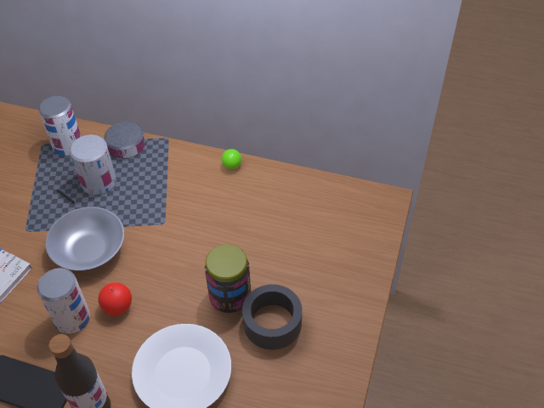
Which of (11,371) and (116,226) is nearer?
(11,371)

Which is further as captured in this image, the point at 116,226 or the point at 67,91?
the point at 67,91

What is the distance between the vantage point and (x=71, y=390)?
1.091 meters

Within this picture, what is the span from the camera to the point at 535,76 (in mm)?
2986

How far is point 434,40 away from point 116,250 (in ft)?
2.621

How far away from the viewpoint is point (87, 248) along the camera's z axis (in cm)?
141.5

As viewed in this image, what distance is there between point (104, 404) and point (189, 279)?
0.290m

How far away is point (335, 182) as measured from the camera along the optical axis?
59.68 inches

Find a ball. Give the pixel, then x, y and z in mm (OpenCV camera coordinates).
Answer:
(231, 159), at (-84, -93, 1510)

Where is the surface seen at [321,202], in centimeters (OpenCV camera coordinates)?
(10.2, -0.3, 148.3)

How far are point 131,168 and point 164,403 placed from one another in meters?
0.544

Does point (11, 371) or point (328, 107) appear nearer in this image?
point (11, 371)

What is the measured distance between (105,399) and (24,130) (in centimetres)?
71.4

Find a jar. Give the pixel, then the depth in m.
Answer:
[227, 278], 1.235 m

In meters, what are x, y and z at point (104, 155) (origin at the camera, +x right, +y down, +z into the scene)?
(-0.332, -0.097, 1.437)

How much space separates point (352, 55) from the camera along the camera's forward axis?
1.645m

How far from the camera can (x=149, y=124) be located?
2046mm

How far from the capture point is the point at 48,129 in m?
1.512

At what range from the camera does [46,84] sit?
2043 millimetres
